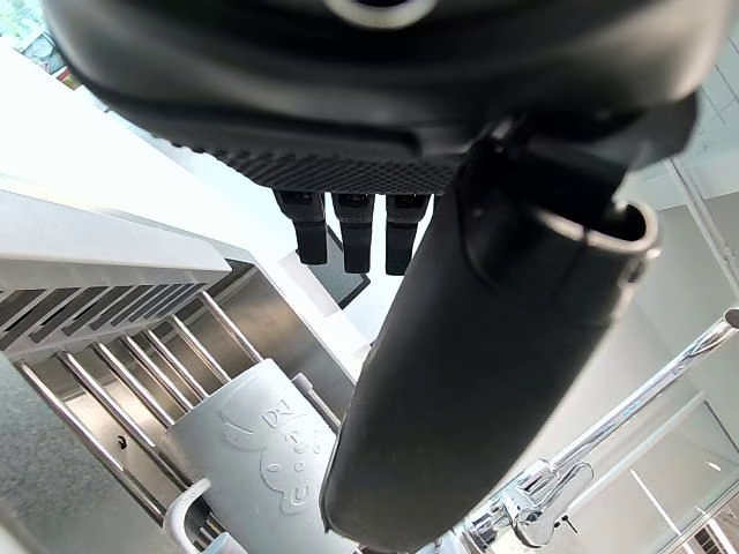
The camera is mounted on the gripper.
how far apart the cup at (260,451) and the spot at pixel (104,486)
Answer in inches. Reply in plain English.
The distance from the cup at (260,451) to the spot at pixel (104,486) is 3.9 inches.
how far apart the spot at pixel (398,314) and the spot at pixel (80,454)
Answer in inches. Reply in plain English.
The distance from the spot at pixel (398,314) to the spot at pixel (80,454) is 4.3 inches.
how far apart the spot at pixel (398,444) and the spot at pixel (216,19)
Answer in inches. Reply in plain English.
The distance from the spot at pixel (398,444) to the spot at pixel (216,19) is 3.3 inches.
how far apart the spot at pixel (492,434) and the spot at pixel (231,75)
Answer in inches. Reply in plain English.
The distance from the spot at pixel (492,434) to the spot at pixel (231,75) is 2.8 inches.
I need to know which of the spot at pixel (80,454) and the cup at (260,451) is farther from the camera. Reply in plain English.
Between the spot at pixel (80,454) and the cup at (260,451), the object deeper in the scene is the cup at (260,451).
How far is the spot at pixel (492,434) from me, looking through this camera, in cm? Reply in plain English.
The spot at pixel (492,434) has a depth from the camera of 6.6 centimetres.
